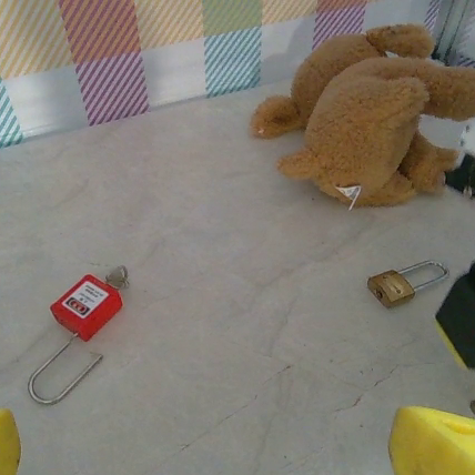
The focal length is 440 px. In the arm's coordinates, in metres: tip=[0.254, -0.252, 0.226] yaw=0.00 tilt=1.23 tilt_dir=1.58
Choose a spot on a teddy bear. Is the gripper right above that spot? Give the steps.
Teddy bear: pixel (372, 111)
Where the gripper would land: below the image
Offset right in the image ≈ 0.152 m
Offset up in the image ≈ 0.325 m
Image right, in the arm's axes = (cos(yaw), sin(yaw)) = (cos(0.00), sin(0.00)) = (1.000, 0.000)
Image up, in the arm's axes = (-sin(yaw), cos(yaw)) = (0.000, 1.000)
Move = offset right * image right + offset up * image up = 0.152 * (1.000, 0.000) + 0.325 * (0.000, 1.000) = (0.152, 0.325) m
New position = tip + move = (0.254, -0.252) + (0.152, 0.325) = (0.406, 0.073) m
Distance to move = sqrt(0.152^2 + 0.325^2) = 0.359 m
Lined up (within 0.02 m)? 0.359 >= 0.02, so no
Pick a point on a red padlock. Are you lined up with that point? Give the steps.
Red padlock: pixel (86, 307)
Where the gripper would land: below the image
Offset right in the image ≈ -0.094 m
Offset up in the image ≈ 0.186 m
Image right, in the arm's axes = (cos(yaw), sin(yaw)) = (cos(0.00), sin(0.00)) = (1.000, 0.000)
Image up, in the arm's axes = (-sin(yaw), cos(yaw)) = (0.000, 1.000)
Move = offset right * image right + offset up * image up = -0.094 * (1.000, 0.000) + 0.186 * (0.000, 1.000) = (-0.094, 0.186) m
New position = tip + move = (0.254, -0.252) + (-0.094, 0.186) = (0.160, -0.066) m
Distance to move = sqrt((-0.094)^2 + 0.186^2) = 0.208 m
Lined up (within 0.02 m)? 0.208 >= 0.02, so no
